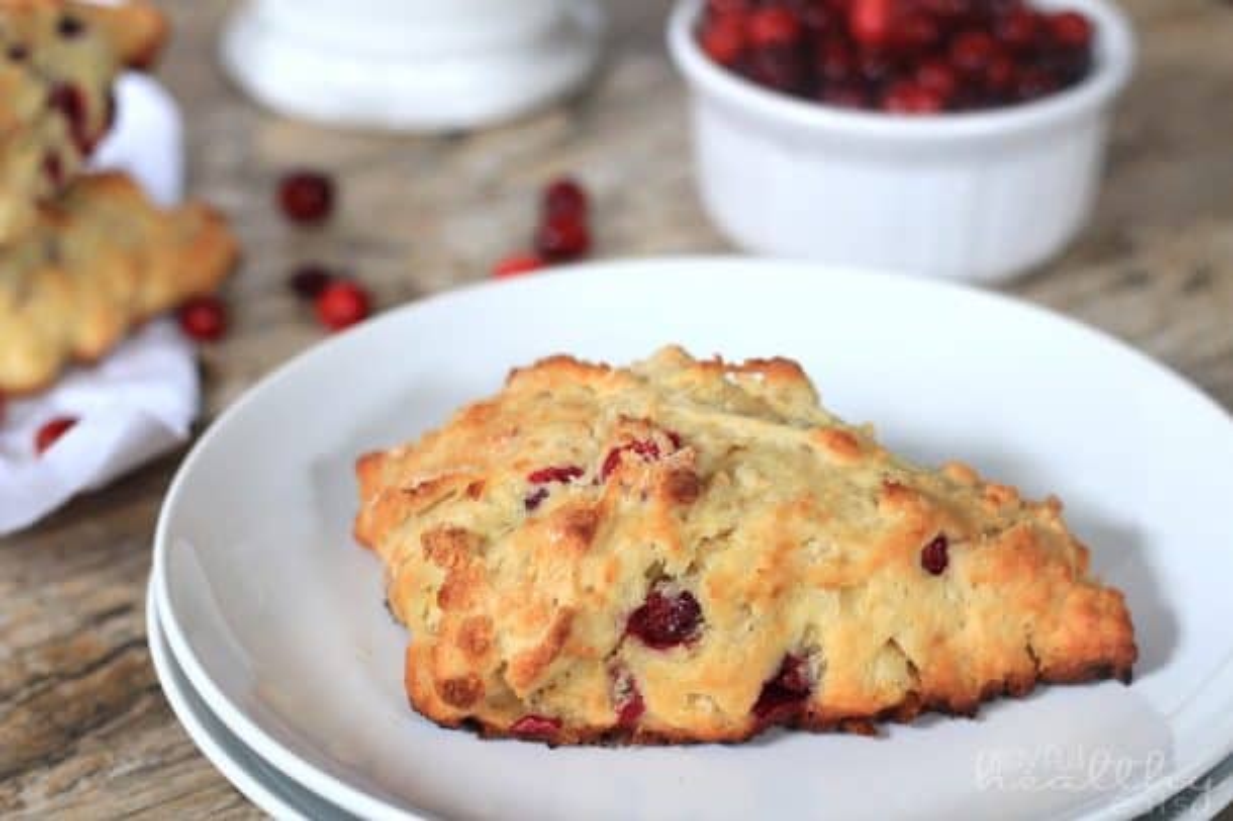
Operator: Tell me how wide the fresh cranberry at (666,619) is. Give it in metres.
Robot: 0.011 m
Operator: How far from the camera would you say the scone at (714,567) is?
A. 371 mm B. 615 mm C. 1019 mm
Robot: A. 371 mm
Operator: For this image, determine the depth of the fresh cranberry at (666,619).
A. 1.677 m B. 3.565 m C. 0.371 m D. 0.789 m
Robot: C. 0.371 m
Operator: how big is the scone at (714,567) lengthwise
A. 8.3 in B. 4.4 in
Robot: B. 4.4 in
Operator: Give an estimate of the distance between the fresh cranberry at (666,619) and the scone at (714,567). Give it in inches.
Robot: 0.4 in
